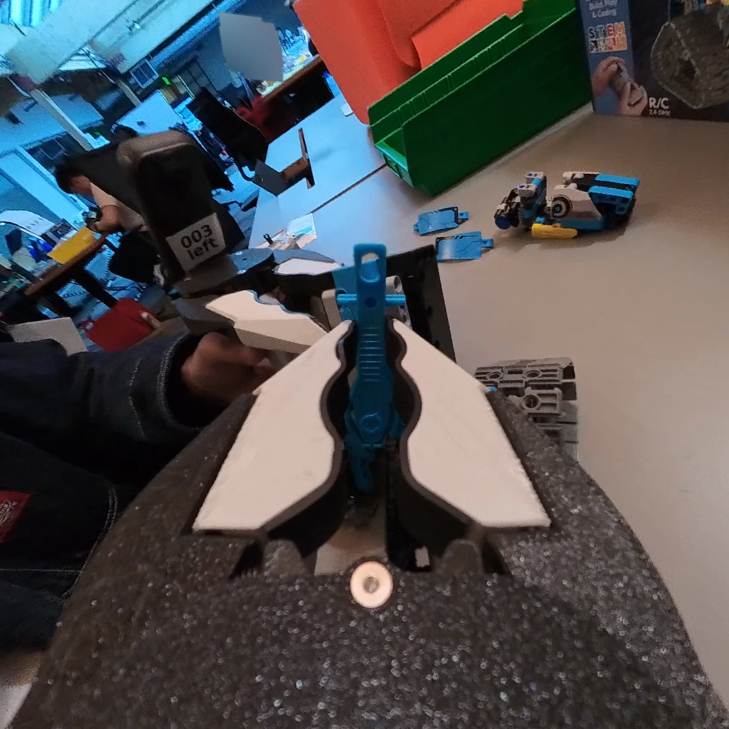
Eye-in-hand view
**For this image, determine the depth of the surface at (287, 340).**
~17.8 cm

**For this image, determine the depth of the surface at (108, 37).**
~491.3 cm

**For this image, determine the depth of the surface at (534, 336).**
~26.0 cm

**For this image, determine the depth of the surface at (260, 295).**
~25.3 cm

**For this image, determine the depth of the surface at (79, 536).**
~30.9 cm

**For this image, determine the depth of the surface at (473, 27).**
~53.6 cm

